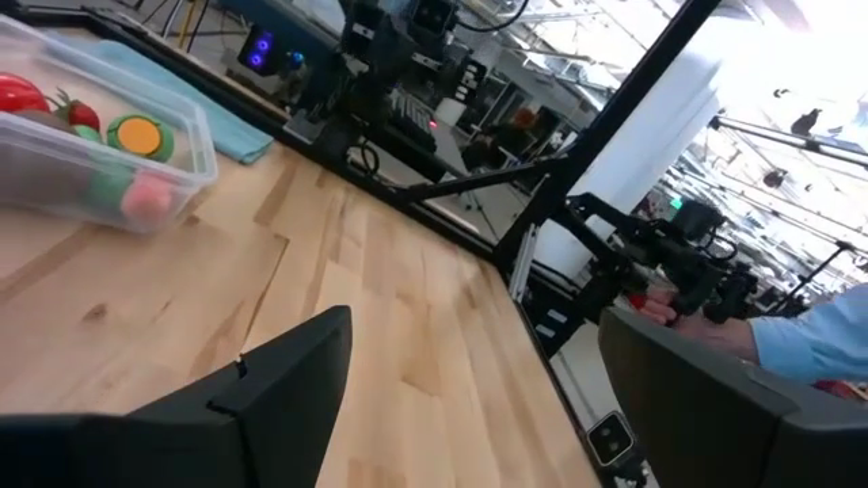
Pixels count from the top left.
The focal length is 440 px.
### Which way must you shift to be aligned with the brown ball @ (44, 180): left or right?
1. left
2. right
1

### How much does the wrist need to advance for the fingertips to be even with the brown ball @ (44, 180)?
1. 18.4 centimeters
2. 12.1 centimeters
1

